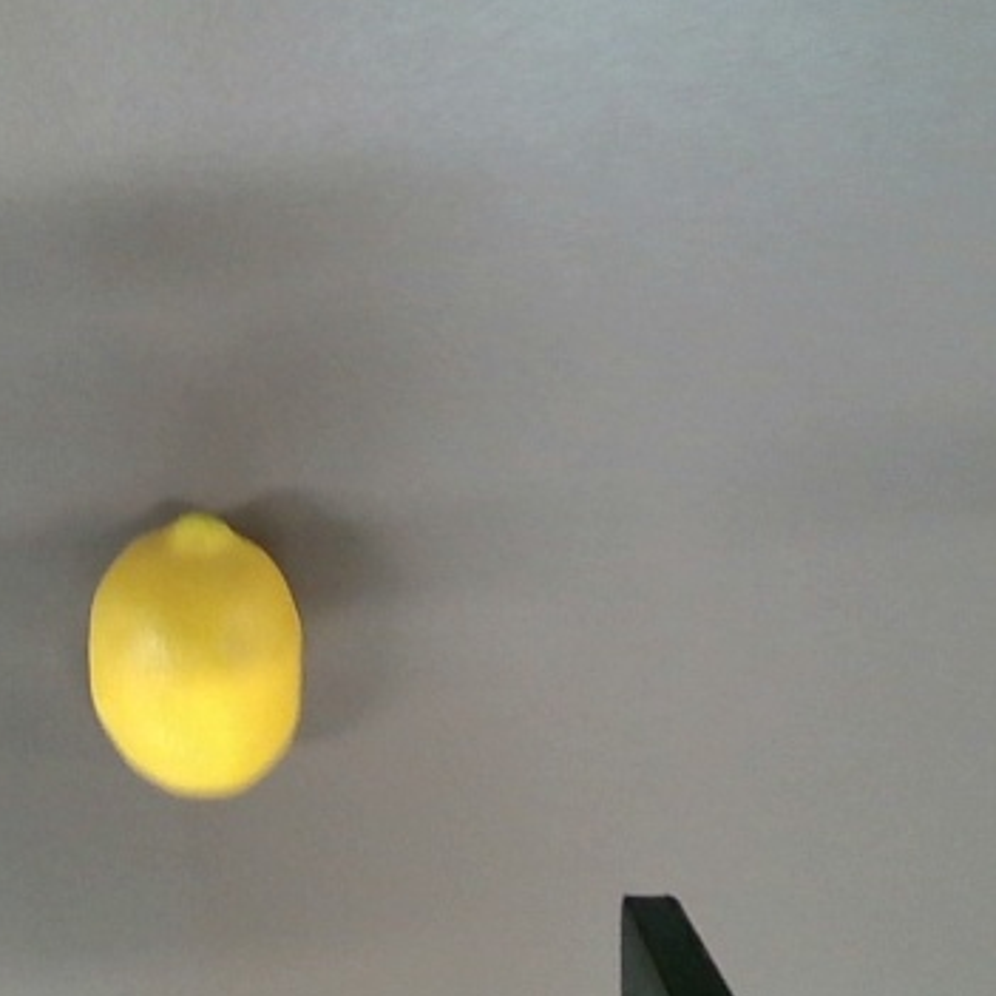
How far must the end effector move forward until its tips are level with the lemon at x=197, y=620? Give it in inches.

5.9 in

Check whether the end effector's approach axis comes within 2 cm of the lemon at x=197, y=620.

nope

